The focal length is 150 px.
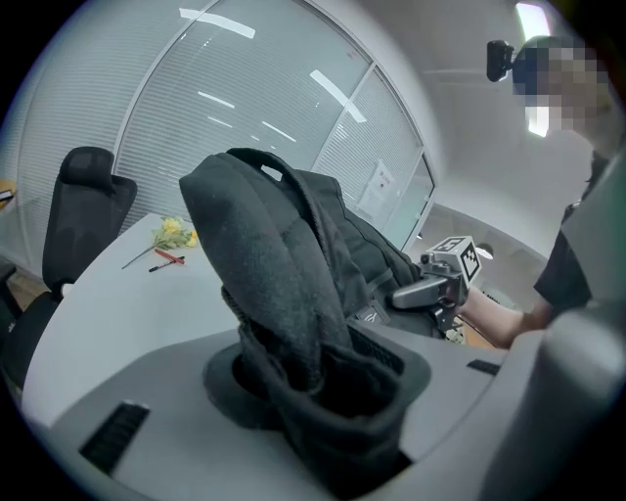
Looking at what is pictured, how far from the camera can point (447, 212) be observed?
195.5 centimetres

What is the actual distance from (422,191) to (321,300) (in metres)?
2.512

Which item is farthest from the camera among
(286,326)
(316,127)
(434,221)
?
(434,221)

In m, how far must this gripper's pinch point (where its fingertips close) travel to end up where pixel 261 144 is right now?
0.906

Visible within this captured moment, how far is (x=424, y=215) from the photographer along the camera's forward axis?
80.29 inches

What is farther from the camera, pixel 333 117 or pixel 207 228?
pixel 333 117

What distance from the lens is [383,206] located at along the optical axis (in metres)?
1.413

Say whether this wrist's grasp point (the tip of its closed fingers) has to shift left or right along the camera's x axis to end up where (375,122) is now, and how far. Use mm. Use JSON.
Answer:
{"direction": "right", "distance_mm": 481}

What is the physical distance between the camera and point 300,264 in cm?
9.6

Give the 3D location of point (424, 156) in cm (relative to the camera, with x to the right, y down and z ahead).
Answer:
(139.3, -119.3, 141.5)

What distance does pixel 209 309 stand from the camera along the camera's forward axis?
329 mm

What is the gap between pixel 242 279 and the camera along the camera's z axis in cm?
7.7

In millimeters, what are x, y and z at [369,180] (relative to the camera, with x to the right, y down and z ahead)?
(471, -605, 1165)

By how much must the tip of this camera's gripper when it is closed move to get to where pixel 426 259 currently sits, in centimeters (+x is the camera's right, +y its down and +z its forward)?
(20.5, -3.5, 13.0)

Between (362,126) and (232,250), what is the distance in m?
1.310

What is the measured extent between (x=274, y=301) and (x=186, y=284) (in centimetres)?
45.1

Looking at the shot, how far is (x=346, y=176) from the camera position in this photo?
3.421 feet

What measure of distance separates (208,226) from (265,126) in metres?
0.889

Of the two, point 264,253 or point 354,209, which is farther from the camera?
point 354,209

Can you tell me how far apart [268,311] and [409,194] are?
7.059 feet

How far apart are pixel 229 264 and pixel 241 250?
12mm

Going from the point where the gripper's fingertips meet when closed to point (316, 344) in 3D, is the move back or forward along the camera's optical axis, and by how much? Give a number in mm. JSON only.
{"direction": "back", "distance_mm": 29}

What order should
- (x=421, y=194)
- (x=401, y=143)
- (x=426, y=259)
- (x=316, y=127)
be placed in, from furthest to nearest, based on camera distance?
1. (x=421, y=194)
2. (x=401, y=143)
3. (x=316, y=127)
4. (x=426, y=259)

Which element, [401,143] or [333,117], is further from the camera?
[401,143]

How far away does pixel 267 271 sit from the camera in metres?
0.080

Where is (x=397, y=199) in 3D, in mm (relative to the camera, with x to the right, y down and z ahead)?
(923, -571, 1470)

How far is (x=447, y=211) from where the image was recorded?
193.0 cm
